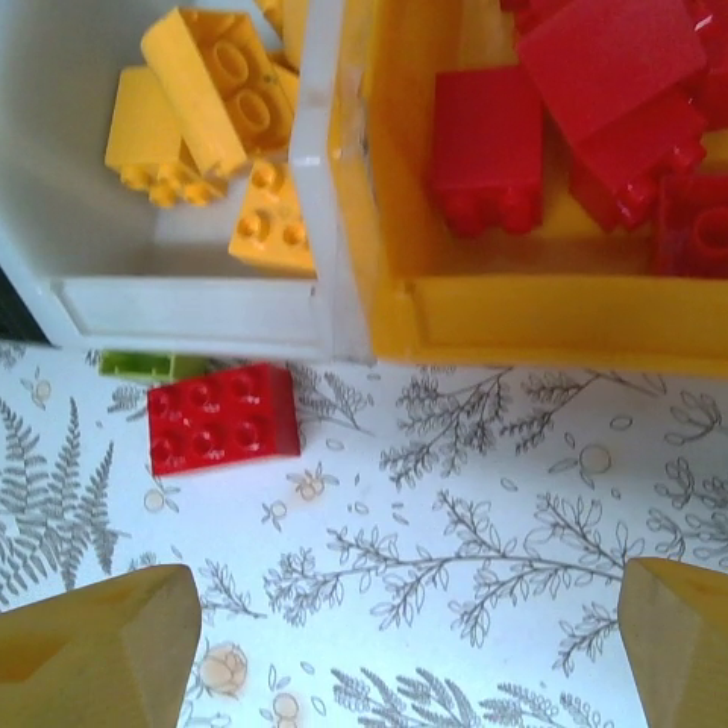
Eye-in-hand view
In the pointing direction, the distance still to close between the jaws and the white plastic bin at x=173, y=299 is 11 centimeters.
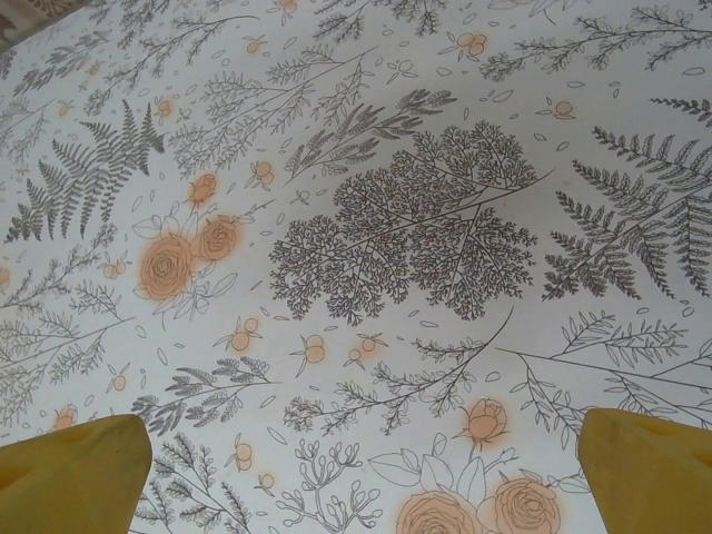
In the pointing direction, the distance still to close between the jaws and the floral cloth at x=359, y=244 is 16 centimeters.
